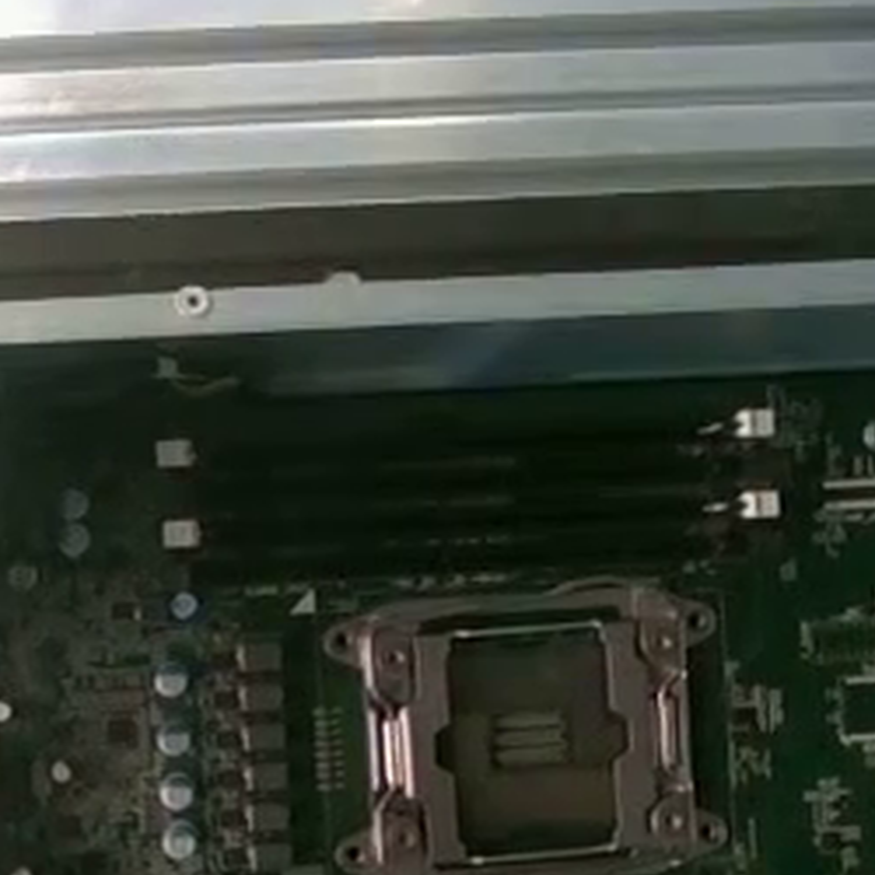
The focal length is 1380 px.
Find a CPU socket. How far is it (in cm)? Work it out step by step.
Location: (530, 715)
Endpoints: (373, 742), (688, 726)
Apparent span = √((688 - 373)² + (742 - 726)²) = 315 px
Physical span ≈ 8.2 cm
Depth = focal length · physical span / apparent span = 1380 · 8.2 / 315 = 35.9 cm
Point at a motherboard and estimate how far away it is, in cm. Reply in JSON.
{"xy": [446, 750], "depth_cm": 35.8}
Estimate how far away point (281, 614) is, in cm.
36.0
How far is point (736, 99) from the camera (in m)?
0.385
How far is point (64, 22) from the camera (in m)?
0.383
